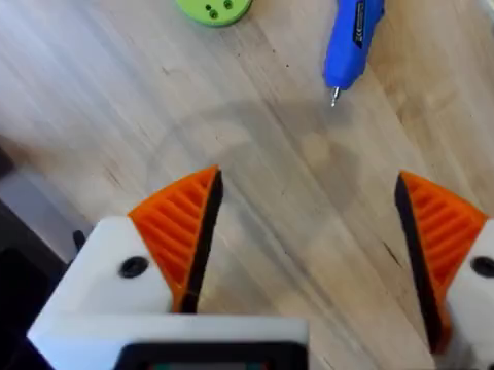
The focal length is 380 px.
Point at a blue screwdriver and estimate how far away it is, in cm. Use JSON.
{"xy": [360, 14], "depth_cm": 41.4}
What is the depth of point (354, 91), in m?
0.478
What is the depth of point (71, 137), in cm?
42.8
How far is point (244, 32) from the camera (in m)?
0.436
